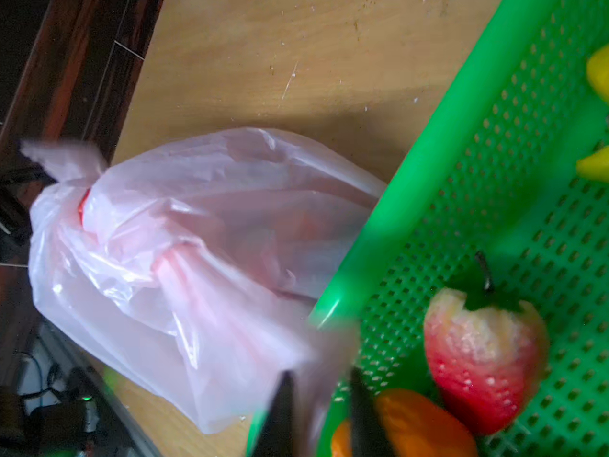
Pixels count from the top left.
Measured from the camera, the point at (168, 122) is 0.525 metres away.
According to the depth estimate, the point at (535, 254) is 0.188 metres from the camera.
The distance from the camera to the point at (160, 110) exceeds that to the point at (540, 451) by 0.378 metres.
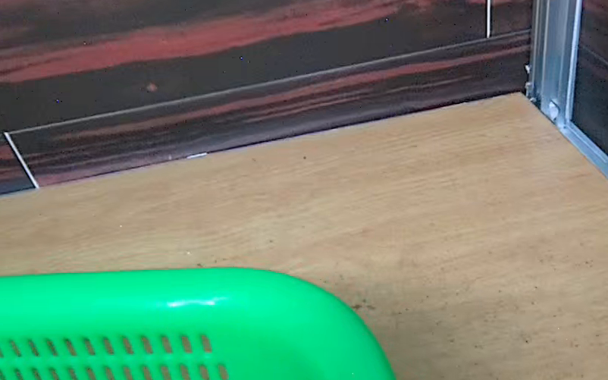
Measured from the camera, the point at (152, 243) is 0.385 metres away.
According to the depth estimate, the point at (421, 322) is 0.271 metres from the camera.
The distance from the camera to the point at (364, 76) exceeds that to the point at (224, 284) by 0.314 metres.
